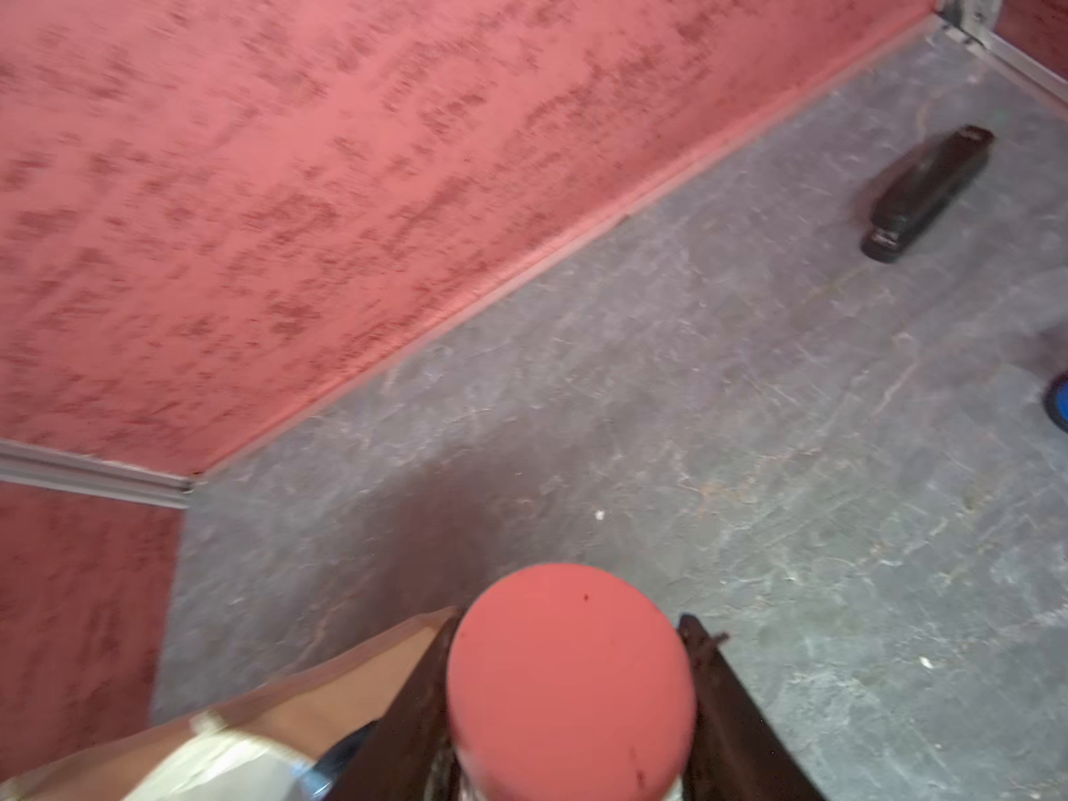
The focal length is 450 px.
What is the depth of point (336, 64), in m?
0.35
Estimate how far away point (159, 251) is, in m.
0.44
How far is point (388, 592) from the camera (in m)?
0.48
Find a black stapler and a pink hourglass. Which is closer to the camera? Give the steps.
Black stapler: at (928, 189), depth ≈ 33.7 cm
Pink hourglass: at (571, 679), depth ≈ 7.4 cm
Depths: 7.4 < 33.7
Closer to the camera: pink hourglass
